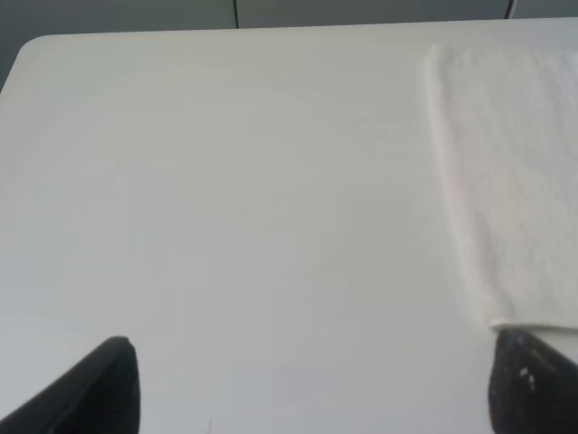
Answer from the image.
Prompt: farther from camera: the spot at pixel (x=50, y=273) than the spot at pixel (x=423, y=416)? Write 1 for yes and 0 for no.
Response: 1

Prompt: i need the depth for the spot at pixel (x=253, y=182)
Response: 49.9 cm.

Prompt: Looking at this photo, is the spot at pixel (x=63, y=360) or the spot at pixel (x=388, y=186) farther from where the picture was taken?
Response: The spot at pixel (x=388, y=186).

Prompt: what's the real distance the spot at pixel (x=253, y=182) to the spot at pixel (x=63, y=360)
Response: 21.3 cm.

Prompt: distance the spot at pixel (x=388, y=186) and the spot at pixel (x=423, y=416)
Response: 20.6 cm.

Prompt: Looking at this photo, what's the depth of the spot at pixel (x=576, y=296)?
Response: 42.5 cm.

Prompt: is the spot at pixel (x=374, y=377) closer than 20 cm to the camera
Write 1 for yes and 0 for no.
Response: 0

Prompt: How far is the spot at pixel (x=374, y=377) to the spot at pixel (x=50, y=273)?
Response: 26.1 cm.

